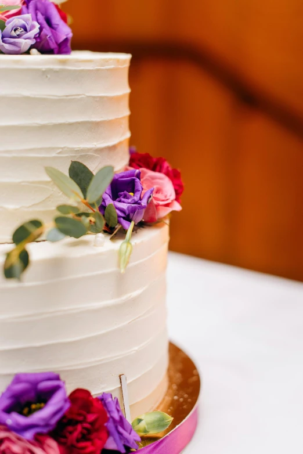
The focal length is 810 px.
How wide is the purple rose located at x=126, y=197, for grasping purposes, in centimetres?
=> 4.8cm
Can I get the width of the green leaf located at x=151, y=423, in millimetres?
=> 18mm
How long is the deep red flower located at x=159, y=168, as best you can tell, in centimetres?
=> 5.6cm
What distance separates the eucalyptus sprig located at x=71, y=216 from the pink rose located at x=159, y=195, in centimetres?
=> 9.3cm
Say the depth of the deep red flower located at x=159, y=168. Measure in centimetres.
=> 73.4cm
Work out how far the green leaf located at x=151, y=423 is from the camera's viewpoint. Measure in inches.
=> 26.8in
